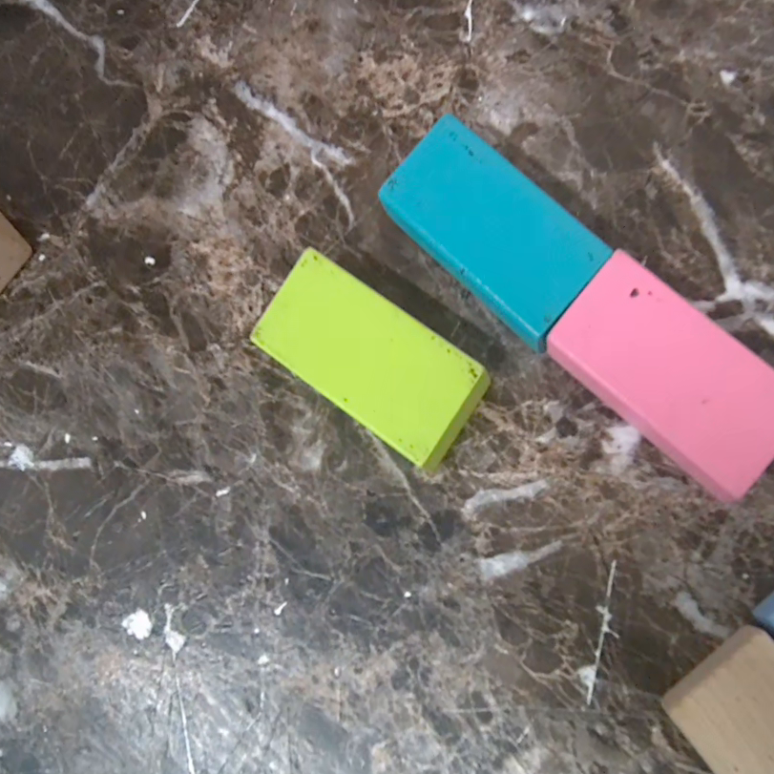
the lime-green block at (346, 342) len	6.3 cm
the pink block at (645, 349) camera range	16.1 cm
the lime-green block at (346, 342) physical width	2.9 cm
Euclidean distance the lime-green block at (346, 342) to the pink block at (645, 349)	7.8 cm
